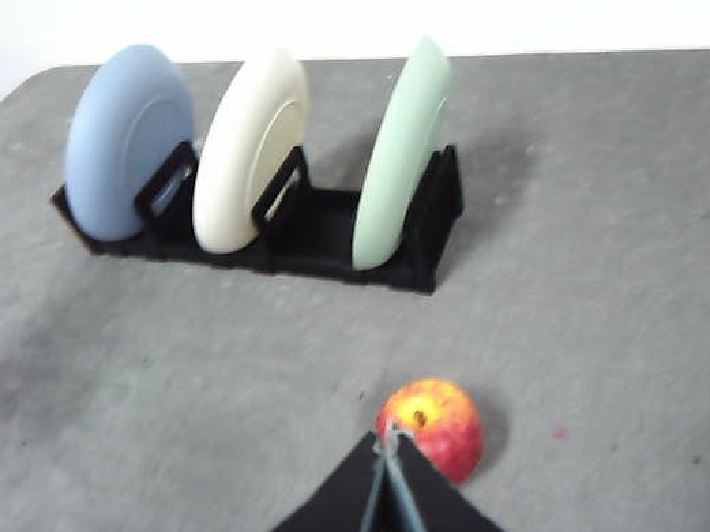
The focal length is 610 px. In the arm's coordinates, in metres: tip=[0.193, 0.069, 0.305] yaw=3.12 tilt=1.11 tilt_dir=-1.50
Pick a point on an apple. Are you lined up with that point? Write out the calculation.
Apple: pixel (432, 426)
Where the gripper would land, going straight down: below the image
Error right in the image ≈ -0.011 m
Error up in the image ≈ 0.149 m
Image right, in the arm's axes = (cos(yaw), sin(yaw)) = (cos(3.12), sin(3.12)) = (-1.000, 0.022)
Image up, in the arm's axes = (-sin(yaw), cos(yaw)) = (-0.022, -1.000)
Move = error right × image right + error up × image up = -0.011 × (-1.000, 0.022) + 0.149 × (-0.022, -1.000) = (0.008, -0.149) m
New position = tip + move = (0.193, 0.069) + (0.008, -0.149) = (0.201, -0.080) m
Length of the move = √(0.008² + (-0.149)²) = 0.149 m
Lined up (within 0.02 m)? 0.149 ≥ 0.02, so no
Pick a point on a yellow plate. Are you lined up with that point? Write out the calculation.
Yellow plate: pixel (252, 148)
Where the gripper would land, going straight down: below the image
Error right in the image ≈ -0.140 m
Error up in the image ≈ 0.370 m
Image right, in the arm's axes = (cos(yaw), sin(yaw)) = (cos(3.12), sin(3.12)) = (-1.000, 0.022)
Image up, in the arm's axes = (-sin(yaw), cos(yaw)) = (-0.022, -1.000)
Move = error right × image right + error up × image up = -0.140 × (-1.000, 0.022) + 0.370 × (-0.022, -1.000) = (0.132, -0.373) m
New position = tip + move = (0.193, 0.069) + (0.132, -0.373) = (0.325, -0.304) m
Length of the move = √(0.132² + (-0.373)²) = 0.396 m
Lined up (within 0.02 m)? 0.396 ≥ 0.02, so no
